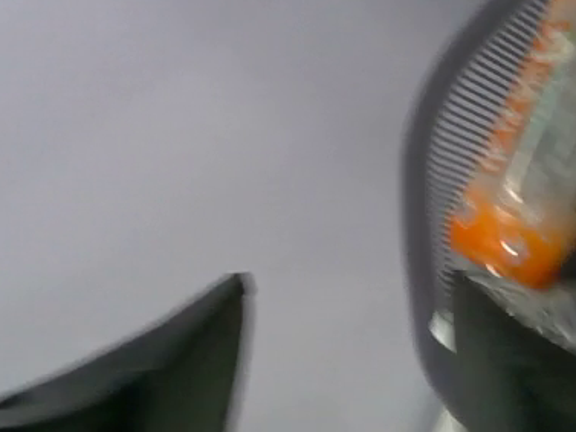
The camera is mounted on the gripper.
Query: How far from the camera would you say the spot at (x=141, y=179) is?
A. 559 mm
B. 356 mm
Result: A
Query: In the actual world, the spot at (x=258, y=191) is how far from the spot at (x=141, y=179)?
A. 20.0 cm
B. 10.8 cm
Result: B
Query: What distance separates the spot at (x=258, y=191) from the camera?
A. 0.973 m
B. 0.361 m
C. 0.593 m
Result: C
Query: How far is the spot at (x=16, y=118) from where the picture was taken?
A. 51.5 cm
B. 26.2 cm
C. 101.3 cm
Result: A
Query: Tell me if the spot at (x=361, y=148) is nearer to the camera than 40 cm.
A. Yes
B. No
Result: B
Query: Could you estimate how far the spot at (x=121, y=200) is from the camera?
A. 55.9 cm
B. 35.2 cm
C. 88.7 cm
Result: A
